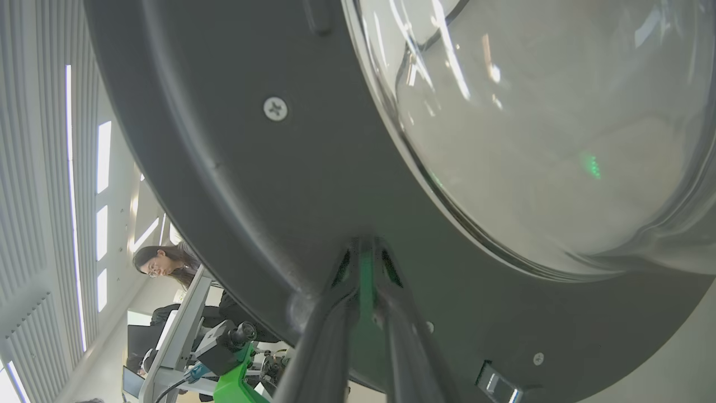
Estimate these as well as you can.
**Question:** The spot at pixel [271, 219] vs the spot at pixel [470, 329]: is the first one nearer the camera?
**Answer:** yes

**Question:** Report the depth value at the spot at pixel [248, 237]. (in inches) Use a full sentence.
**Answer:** In camera coordinates, the spot at pixel [248, 237] has a depth of 4.0 in.

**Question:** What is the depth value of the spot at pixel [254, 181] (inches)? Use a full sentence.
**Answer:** The camera sees the spot at pixel [254, 181] at a depth of 4.0 in.

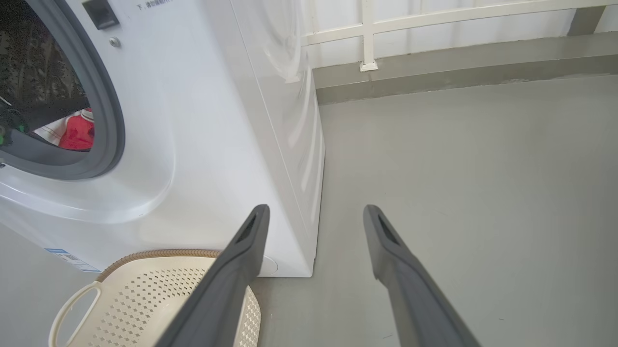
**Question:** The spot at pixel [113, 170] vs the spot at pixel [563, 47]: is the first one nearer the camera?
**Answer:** yes

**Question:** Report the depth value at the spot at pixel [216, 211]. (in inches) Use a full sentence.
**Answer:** In camera coordinates, the spot at pixel [216, 211] has a depth of 12.5 in.

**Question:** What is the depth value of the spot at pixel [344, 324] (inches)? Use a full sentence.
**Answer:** The camera sees the spot at pixel [344, 324] at a depth of 15.4 in.

